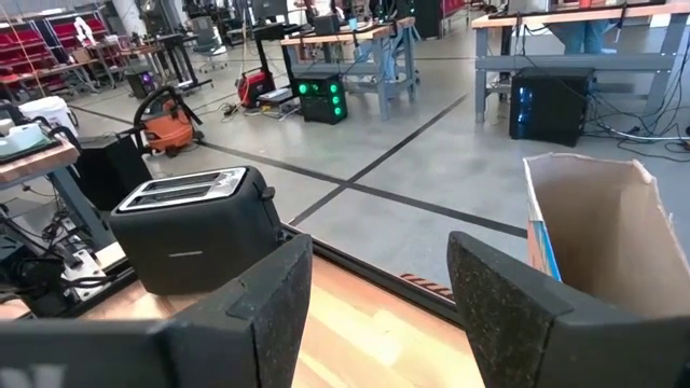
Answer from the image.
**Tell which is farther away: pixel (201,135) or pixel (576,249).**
pixel (201,135)

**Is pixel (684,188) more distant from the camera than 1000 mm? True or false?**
true

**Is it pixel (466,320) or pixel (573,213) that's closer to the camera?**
pixel (466,320)

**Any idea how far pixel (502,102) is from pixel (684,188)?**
1677 mm

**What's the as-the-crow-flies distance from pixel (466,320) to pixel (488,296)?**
16 mm

